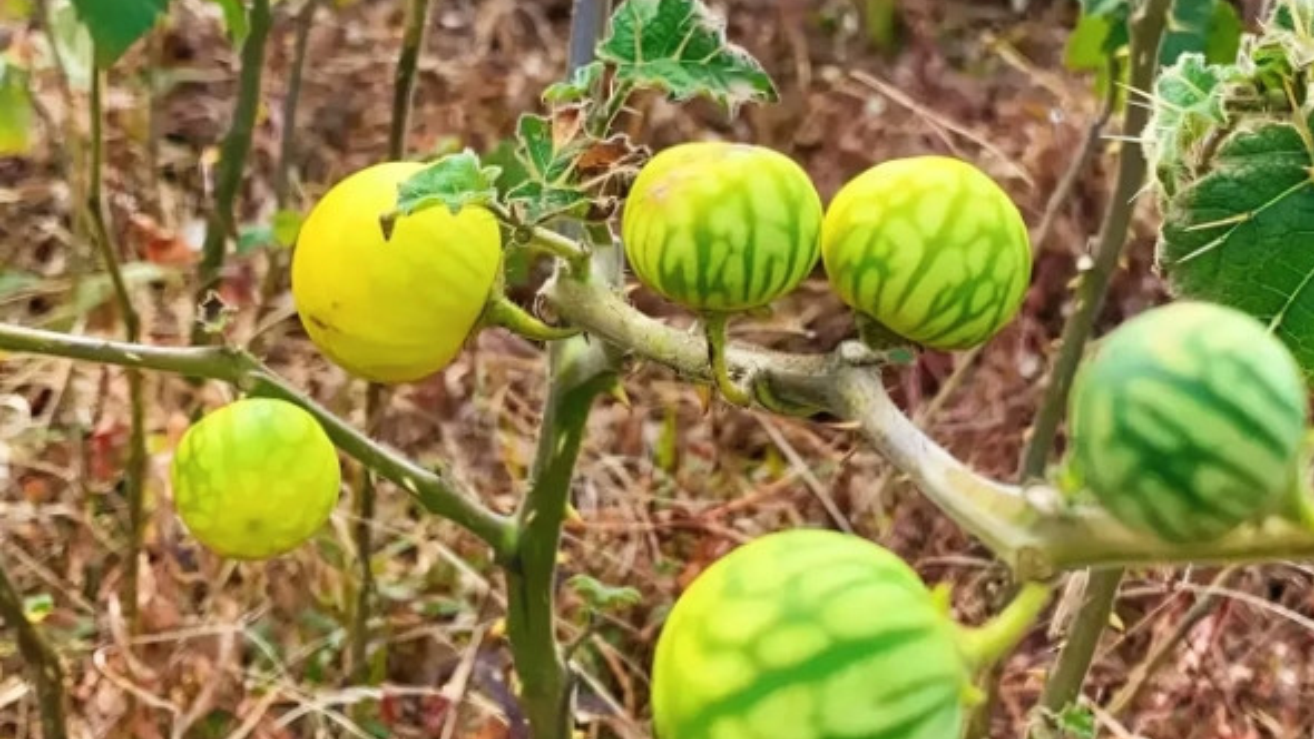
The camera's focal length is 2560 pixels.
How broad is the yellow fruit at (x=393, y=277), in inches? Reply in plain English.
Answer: Something like 0.9 inches.
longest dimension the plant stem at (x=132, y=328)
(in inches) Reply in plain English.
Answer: That's around 3.9 inches.
